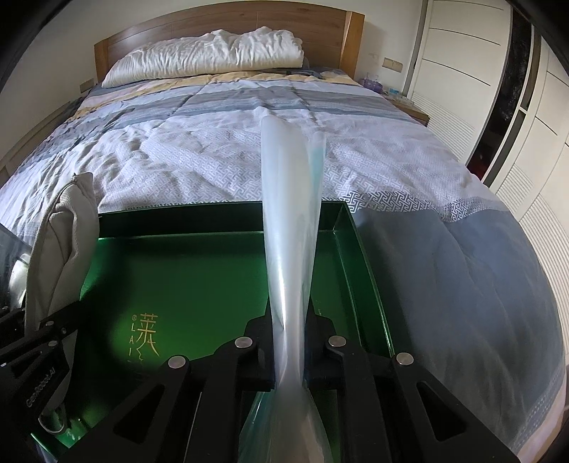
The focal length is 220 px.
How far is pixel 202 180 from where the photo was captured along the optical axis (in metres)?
0.213

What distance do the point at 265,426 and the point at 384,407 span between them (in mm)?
51

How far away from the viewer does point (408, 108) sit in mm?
948

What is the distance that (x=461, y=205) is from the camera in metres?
0.222

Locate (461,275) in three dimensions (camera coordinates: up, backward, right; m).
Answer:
(-0.028, -0.165, 0.171)

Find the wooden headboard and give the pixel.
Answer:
[227, 21]

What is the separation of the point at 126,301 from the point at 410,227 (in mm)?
257

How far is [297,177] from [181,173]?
164 mm

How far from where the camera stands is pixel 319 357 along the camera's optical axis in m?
0.074

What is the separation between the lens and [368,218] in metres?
0.191

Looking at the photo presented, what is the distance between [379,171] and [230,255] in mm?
210

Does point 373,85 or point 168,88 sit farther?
point 373,85

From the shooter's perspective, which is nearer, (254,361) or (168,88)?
(254,361)

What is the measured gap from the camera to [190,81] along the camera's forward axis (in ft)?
2.150

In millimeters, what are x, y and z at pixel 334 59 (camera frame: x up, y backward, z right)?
(1090, -925, 278)

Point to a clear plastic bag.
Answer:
[290,221]

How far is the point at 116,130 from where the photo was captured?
34.7 centimetres

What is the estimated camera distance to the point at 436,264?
161 millimetres

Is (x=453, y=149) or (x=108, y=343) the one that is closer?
(x=108, y=343)
